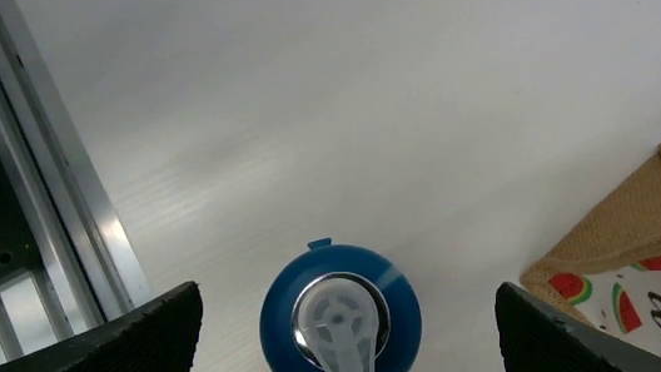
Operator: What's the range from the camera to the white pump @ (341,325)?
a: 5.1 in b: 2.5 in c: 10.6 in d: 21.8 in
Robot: a
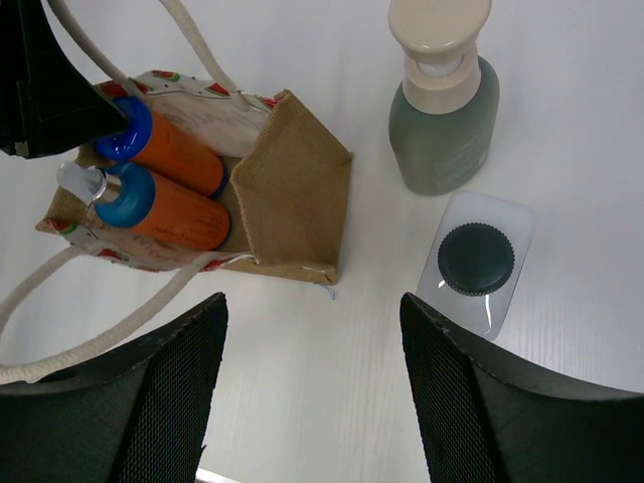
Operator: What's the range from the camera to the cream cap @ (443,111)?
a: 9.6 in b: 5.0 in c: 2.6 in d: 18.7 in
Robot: a
